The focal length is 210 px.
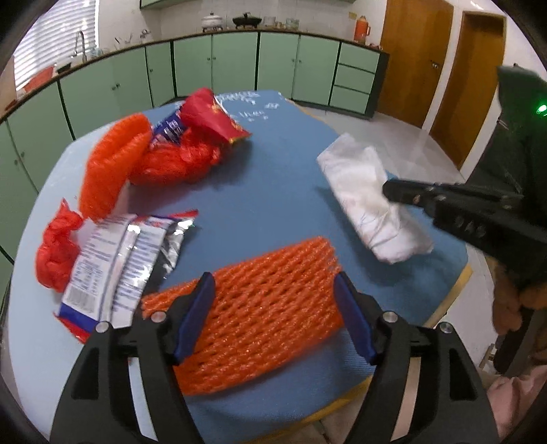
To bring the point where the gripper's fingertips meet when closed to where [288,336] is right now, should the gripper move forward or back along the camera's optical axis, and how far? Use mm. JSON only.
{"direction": "back", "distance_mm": 28}

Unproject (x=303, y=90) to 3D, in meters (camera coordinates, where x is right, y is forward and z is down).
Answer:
(0.266, 1.713, -1.282)

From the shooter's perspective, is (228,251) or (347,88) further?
(347,88)

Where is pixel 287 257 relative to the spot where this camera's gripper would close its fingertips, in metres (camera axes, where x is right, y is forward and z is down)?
(0.008, 0.000, -0.014)

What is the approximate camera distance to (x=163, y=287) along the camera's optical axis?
13.3 cm

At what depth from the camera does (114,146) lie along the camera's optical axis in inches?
4.76

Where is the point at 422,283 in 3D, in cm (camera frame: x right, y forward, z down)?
(12.9, 14.7, 5.3)

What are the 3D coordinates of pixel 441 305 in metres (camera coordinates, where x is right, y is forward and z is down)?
(0.147, 0.133, 0.072)

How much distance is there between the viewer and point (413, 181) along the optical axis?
0.138m

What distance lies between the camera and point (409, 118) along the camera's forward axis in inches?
82.19

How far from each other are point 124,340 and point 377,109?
9.358ft

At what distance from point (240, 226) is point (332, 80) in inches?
79.53

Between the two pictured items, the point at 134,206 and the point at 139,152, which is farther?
the point at 134,206

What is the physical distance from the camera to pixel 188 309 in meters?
0.079

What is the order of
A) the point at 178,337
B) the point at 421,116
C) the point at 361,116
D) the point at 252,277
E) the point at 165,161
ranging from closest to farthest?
the point at 178,337 < the point at 252,277 < the point at 165,161 < the point at 361,116 < the point at 421,116

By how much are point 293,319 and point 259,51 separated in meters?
2.131

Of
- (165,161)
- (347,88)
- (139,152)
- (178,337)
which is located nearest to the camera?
(178,337)

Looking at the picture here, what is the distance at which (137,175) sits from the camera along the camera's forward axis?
6.12 inches

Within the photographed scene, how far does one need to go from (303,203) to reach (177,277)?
128 millimetres

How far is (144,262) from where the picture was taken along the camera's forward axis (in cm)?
12.2

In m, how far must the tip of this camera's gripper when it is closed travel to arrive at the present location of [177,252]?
0.077

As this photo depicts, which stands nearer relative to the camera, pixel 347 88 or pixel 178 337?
pixel 178 337

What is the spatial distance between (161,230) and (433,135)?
10.060 ft

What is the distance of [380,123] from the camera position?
1835 mm

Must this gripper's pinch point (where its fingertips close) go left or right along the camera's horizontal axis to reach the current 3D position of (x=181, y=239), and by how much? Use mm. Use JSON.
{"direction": "left", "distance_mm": 72}

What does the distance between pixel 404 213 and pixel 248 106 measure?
0.354m

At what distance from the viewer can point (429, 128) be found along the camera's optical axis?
6.530ft
